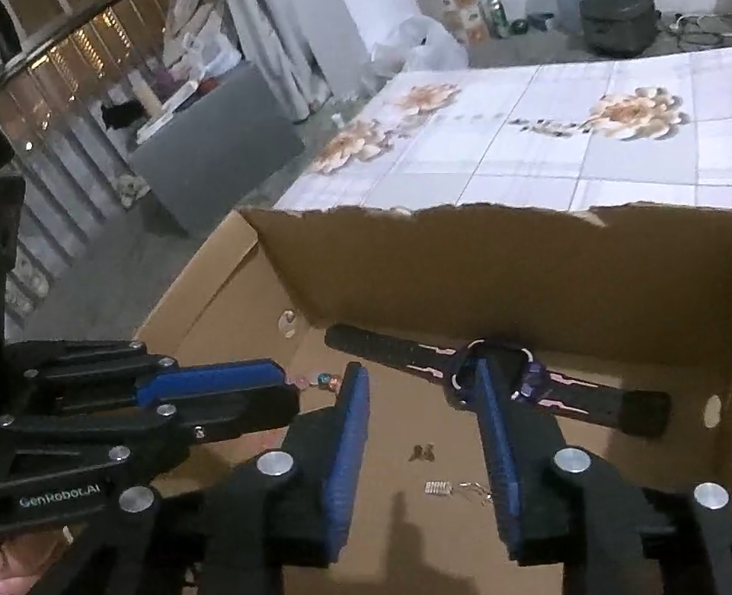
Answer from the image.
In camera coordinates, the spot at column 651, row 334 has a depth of 8 in.
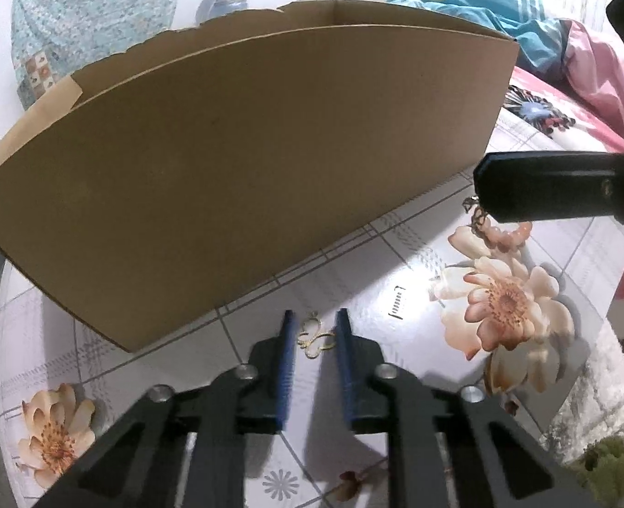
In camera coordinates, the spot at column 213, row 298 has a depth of 5 in.
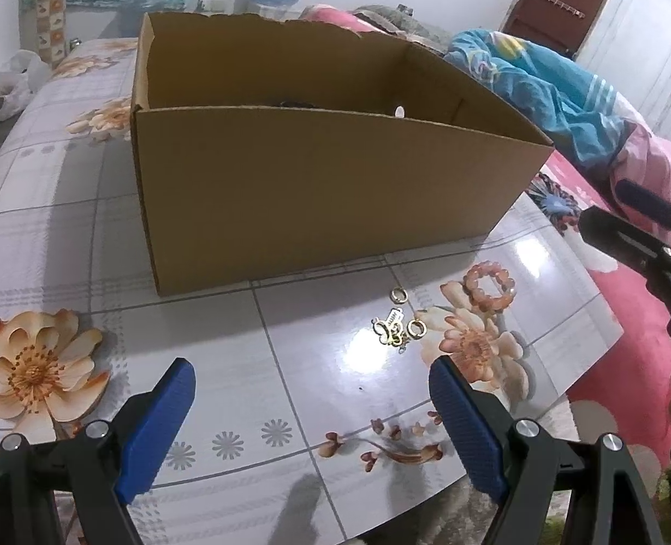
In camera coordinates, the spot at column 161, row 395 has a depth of 3 in.
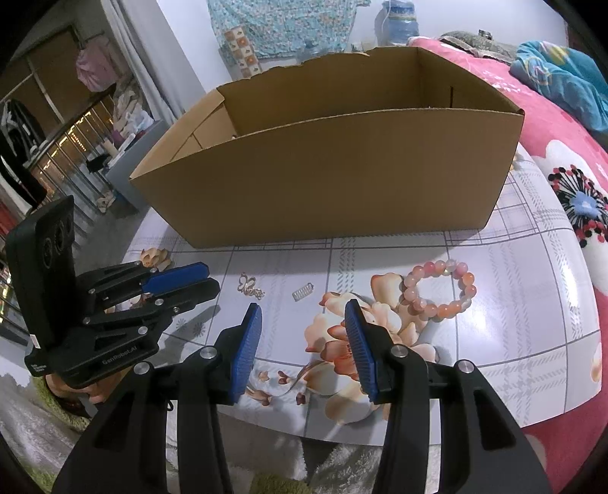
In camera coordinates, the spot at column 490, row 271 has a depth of 5 in.
